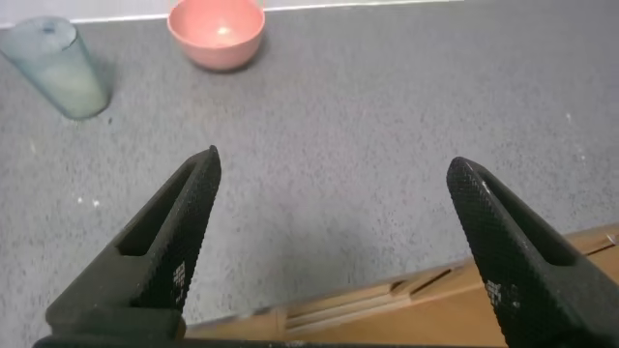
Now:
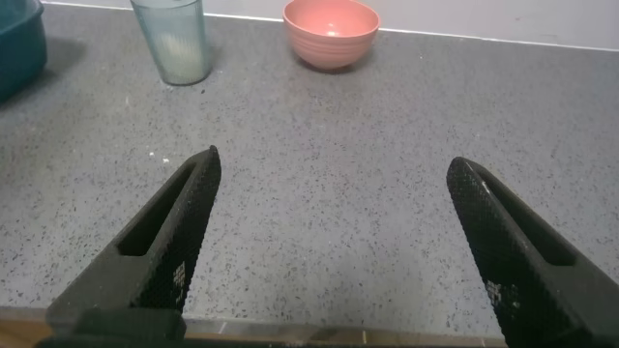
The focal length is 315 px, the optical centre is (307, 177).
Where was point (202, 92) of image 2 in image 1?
[110, 121]
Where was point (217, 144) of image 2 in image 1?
[139, 175]
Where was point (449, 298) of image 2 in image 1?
[349, 261]
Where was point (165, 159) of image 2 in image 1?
[96, 202]
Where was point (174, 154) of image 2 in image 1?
[102, 195]
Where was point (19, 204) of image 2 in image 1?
out of view
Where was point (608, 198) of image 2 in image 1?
[460, 149]
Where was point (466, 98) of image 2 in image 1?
[354, 75]
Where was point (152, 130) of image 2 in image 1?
[71, 174]
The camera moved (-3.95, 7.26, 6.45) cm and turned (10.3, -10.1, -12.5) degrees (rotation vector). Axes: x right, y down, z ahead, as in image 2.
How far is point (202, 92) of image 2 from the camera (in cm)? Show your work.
Match in image 1: (110, 121)
Lens distortion: small
Corrected for the turn = (110, 121) rotated by (-10.3, 10.1, 12.5) degrees = (192, 149)
Shift in y = 149 - 92 = 57 px
Pixels from centre = 149 - 177 = -28 px
Depth = (focal length * move down - pixels from centre * move ahead) / shift = (315 * 7.26 - (-28) * 6.45) / 57 = (2286.9 - (-180.6)) / 57 = 2467.5 / 57 = 43.3 cm
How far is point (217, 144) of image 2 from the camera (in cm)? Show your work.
Match in image 1: (139, 175)
Lens distortion: small
Corrected for the turn = (139, 175) rotated by (-10.3, 10.1, 12.5) degrees = (202, 202)
Shift in y = 202 - 144 = 58 px
Pixels from centre = 202 - 177 = 25 px
Depth = (focal length * move down - pixels from centre * move ahead) / shift = (315 * 7.26 - 25 * 6.45) / 58 = (2286.9 - 161.25) / 58 = 2125.65 / 58 = 36.6 cm
